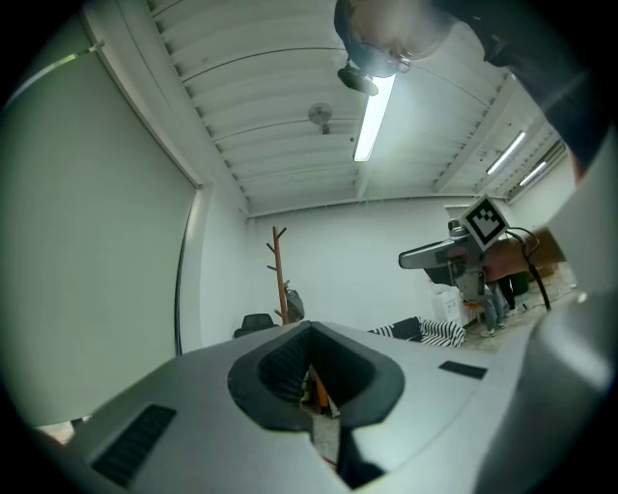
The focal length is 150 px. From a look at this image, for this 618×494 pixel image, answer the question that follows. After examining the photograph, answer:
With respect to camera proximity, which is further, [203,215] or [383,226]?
[383,226]

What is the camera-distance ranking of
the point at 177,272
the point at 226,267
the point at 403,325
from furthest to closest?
1. the point at 403,325
2. the point at 226,267
3. the point at 177,272

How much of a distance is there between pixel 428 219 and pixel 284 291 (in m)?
3.510

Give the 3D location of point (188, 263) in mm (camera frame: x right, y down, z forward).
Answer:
(-1202, 170, 1224)

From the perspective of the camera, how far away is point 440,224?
2694mm

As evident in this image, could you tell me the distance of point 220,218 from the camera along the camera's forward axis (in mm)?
1706

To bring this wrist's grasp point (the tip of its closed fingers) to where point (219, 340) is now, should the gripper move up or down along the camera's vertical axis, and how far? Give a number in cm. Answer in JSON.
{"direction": "down", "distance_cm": 90.5}

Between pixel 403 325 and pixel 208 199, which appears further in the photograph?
pixel 403 325

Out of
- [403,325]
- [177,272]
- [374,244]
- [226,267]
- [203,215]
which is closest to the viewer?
[177,272]

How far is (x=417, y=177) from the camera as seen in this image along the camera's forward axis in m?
2.504

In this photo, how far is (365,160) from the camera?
1.607 metres

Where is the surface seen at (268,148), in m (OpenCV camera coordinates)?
(-0.524, -1.320, 1.690)

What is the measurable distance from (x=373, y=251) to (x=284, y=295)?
2.077 m

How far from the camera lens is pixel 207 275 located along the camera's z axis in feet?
4.223

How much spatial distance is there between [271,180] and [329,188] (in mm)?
1072

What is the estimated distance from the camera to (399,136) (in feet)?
5.429

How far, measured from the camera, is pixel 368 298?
7.205 feet

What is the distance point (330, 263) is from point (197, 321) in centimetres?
197.1

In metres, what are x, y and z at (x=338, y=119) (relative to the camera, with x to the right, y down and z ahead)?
(0.366, -1.563, 1.422)

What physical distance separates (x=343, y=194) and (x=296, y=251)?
1.399 meters

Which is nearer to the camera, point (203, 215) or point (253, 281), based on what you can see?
point (203, 215)

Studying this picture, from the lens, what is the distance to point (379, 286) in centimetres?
226.0

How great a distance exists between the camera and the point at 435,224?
105.83 inches

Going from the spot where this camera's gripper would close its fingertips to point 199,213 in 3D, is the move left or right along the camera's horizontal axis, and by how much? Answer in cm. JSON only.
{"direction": "left", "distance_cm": 126.9}

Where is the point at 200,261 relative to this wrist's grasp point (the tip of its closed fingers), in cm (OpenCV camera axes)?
(-106.3, 9.3, 112.5)

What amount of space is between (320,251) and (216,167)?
1.985 m

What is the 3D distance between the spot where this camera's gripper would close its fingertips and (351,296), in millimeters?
2328
